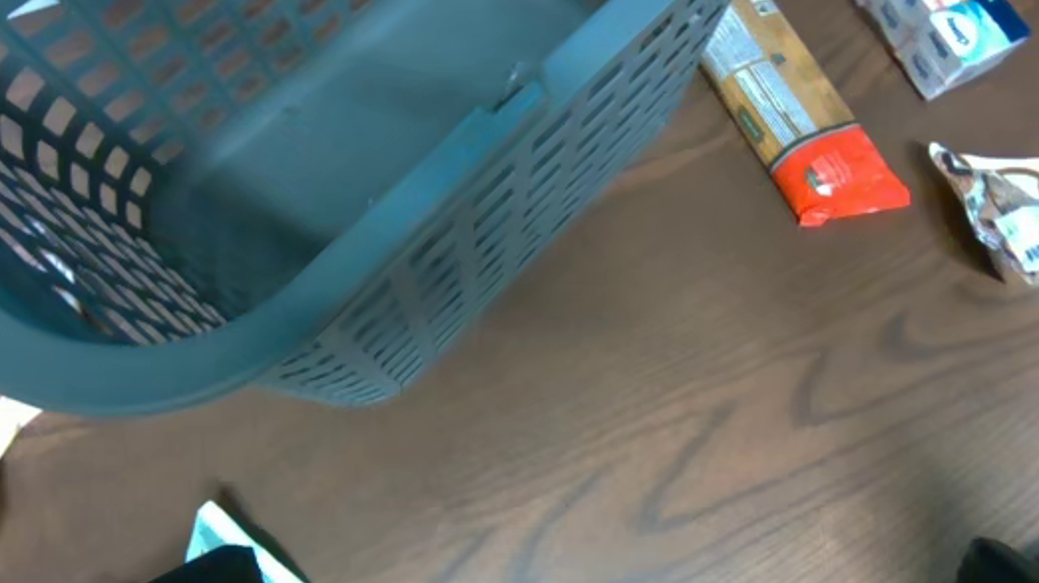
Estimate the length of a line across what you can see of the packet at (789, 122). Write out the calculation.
Real size ~ 8.3 cm
Opposite edges: (752, 149), (835, 91)
Size in pixels = sqrt((835 - 752)**2 + (149 - 91)**2) = 101 px
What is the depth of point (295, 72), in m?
0.472
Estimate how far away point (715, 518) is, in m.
0.446
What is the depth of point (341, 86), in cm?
48.2
